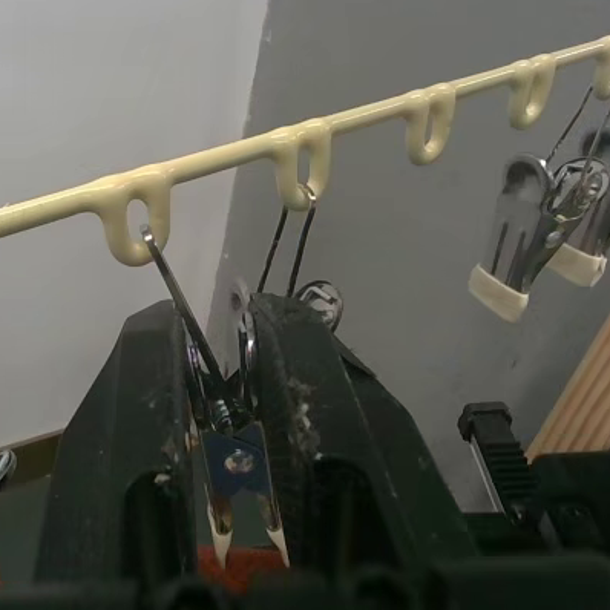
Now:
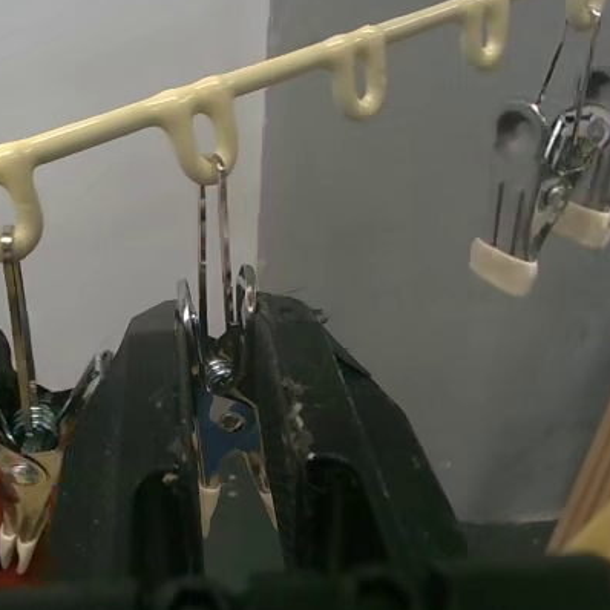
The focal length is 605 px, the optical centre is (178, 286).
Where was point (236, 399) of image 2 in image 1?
on the gripper
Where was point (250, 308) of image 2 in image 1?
on the gripper
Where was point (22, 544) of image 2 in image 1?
hidden
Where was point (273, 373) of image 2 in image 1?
on the gripper
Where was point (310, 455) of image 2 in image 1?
on the gripper
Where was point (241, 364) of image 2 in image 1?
on the gripper
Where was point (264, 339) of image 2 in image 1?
on the gripper
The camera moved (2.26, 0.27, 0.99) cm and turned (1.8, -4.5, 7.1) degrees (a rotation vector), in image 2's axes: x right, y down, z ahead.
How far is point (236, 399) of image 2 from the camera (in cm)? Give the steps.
Same point in image 1: it moves with the camera, so can't triangulate
Depth ~ 10.0 cm
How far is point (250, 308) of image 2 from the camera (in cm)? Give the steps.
Same point in image 1: it moves with the camera, so can't triangulate
Depth ~ 9.4 cm
